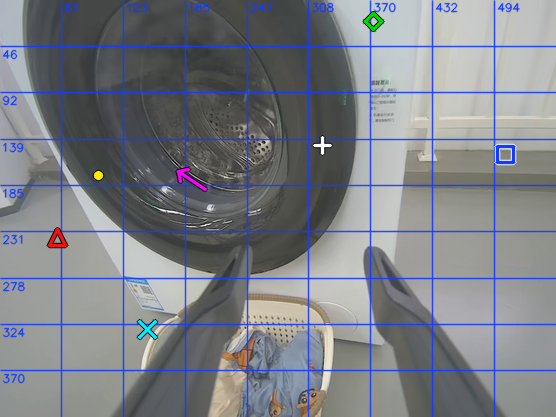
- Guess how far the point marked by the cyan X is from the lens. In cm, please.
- 65.5cm
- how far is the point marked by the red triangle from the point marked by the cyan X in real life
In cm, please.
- 69.0cm
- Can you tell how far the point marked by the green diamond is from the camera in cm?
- 27.6cm
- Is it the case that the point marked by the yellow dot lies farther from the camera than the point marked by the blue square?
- Nope
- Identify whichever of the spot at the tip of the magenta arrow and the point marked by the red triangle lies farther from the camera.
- The point marked by the red triangle
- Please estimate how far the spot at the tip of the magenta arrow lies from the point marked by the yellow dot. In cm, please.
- 11.8cm
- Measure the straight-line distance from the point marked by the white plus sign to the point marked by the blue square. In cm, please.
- 116.6cm
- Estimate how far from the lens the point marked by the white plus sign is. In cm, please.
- 31.2cm
